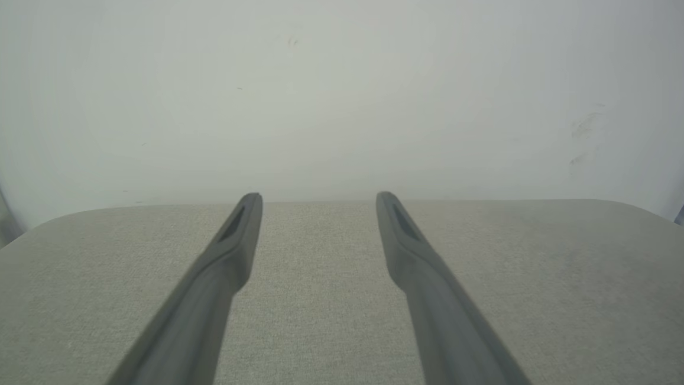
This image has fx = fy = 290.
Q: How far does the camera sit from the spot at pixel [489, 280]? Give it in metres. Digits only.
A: 0.327
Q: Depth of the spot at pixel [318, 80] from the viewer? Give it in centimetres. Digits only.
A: 57.8
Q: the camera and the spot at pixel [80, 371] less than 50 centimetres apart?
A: yep
